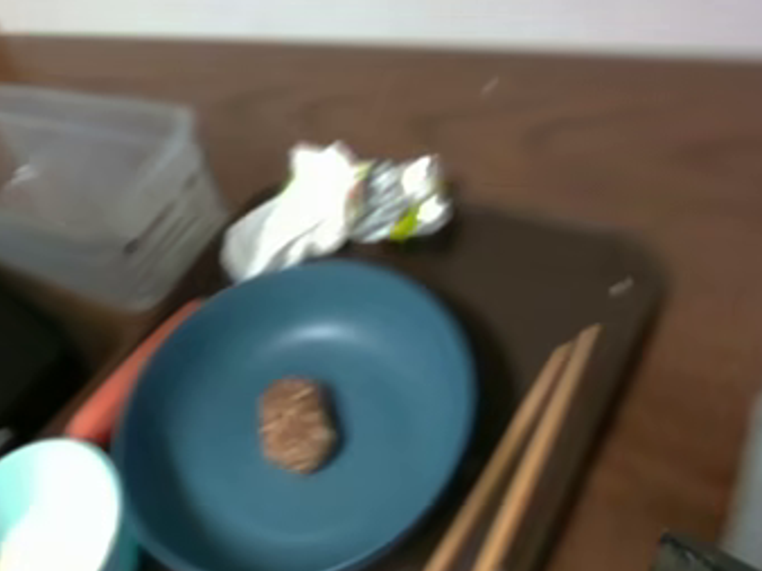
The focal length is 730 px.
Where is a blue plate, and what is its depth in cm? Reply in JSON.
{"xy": [249, 524], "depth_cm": 41.1}
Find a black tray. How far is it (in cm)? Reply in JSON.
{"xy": [535, 278], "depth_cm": 45.3}
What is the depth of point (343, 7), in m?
0.671
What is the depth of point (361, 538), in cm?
37.4
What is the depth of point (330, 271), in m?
0.448
